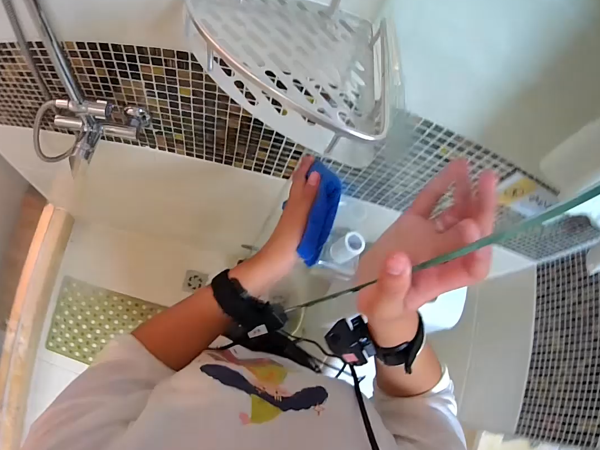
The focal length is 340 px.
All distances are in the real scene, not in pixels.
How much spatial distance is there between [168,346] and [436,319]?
83.0cm

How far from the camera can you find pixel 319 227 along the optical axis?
365mm

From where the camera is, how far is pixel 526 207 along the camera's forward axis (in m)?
0.656

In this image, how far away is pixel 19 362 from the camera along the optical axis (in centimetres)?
92.2

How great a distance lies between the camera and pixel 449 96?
48.4 centimetres

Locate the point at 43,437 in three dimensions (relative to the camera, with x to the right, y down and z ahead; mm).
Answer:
(-171, 153, 154)

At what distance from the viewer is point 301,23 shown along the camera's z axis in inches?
12.44

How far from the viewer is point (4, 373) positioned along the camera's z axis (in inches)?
33.83

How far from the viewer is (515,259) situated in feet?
2.939

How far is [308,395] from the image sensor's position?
30.2cm

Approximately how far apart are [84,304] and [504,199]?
1.487 metres

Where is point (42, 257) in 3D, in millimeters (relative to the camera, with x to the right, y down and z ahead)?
(-1032, 126, 1096)

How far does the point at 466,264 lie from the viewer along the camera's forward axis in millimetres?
191

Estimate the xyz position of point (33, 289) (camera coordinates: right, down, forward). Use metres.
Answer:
(-1.049, 0.254, 1.043)
